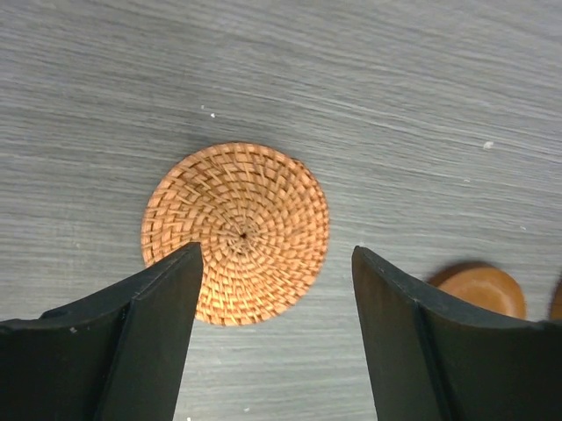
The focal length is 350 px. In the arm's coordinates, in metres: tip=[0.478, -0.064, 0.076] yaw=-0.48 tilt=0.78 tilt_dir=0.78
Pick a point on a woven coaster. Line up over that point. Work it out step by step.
Woven coaster: pixel (244, 201)
Going straight down, the gripper lands at: (252, 228)
Offset right in the image ≈ -0.004 m
Offset up in the image ≈ 0.016 m
Image right, in the arm's axes = (cos(yaw), sin(yaw)) = (cos(-0.48), sin(-0.48)) = (0.887, -0.462)
Image up, in the arm's axes = (-sin(yaw), cos(yaw)) = (0.462, 0.887)
Move = offset right × image right + offset up × image up = -0.004 × (0.887, -0.462) + 0.016 × (0.462, 0.887) = (0.004, 0.016) m
New position = tip + move = (0.478, -0.064) + (0.004, 0.016) = (0.482, -0.048) m
Distance to move = √(0.004² + 0.016²) = 0.016 m
Lined up already (within 0.02 m)? 0.016 < 0.02, so yes
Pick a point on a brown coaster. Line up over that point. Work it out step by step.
Brown coaster: pixel (488, 288)
Going straight down, the gripper lands at: (252, 228)
Offset right in the image ≈ 0.174 m
Offset up in the image ≈ -0.053 m
Image right, in the arm's axes = (cos(yaw), sin(yaw)) = (cos(-0.48), sin(-0.48)) = (0.887, -0.462)
Image up, in the arm's axes = (-sin(yaw), cos(yaw)) = (0.462, 0.887)
Move = offset right × image right + offset up × image up = 0.174 × (0.887, -0.462) + (-0.053) × (0.462, 0.887) = (0.130, -0.127) m
New position = tip + move = (0.478, -0.064) + (0.130, -0.127) = (0.608, -0.191) m
Distance to move = √(0.130² + (-0.127)²) = 0.182 m
Lined up already (within 0.02 m)? 0.182 ≥ 0.02, so no
